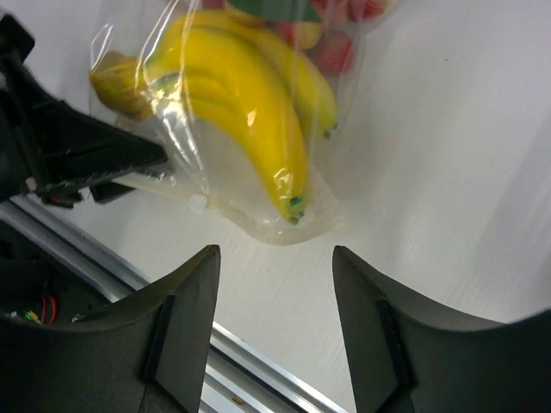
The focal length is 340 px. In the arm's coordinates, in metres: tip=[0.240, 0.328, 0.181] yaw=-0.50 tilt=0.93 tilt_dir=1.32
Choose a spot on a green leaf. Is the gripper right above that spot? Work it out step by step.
Green leaf: pixel (272, 15)
Spot straight below the gripper: (334, 234)
Offset right in the picture ≈ -0.023 m
Offset up in the picture ≈ 0.151 m
Picture right, in the arm's axes = (cos(yaw), sin(yaw)) = (cos(-0.50), sin(-0.50)) = (0.878, -0.479)
Picture up, in the arm's axes = (-sin(yaw), cos(yaw)) = (0.479, 0.878)
Move = offset right * picture right + offset up * picture up = -0.023 * (0.878, -0.479) + 0.151 * (0.479, 0.878) = (0.052, 0.144) m
Target = tip + move = (0.240, 0.328) + (0.052, 0.144) = (0.292, 0.472) m
Distance to move = sqrt(0.052^2 + 0.144^2) = 0.153 m
Lined up (within 0.02 m)? 0.153 >= 0.02, so no
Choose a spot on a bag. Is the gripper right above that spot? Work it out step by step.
Bag: pixel (242, 85)
Spot straight below the gripper: (334, 234)
Offset right in the picture ≈ -0.041 m
Offset up in the picture ≈ 0.102 m
Picture right, in the arm's axes = (cos(yaw), sin(yaw)) = (cos(-0.50), sin(-0.50)) = (0.878, -0.479)
Picture up, in the arm's axes = (-sin(yaw), cos(yaw)) = (0.479, 0.878)
Move = offset right * picture right + offset up * picture up = -0.041 * (0.878, -0.479) + 0.102 * (0.479, 0.878) = (0.013, 0.109) m
Target = tip + move = (0.240, 0.328) + (0.013, 0.109) = (0.253, 0.437) m
Distance to move = sqrt(0.013^2 + 0.109^2) = 0.110 m
Lined up (within 0.02 m)? 0.110 >= 0.02, so no
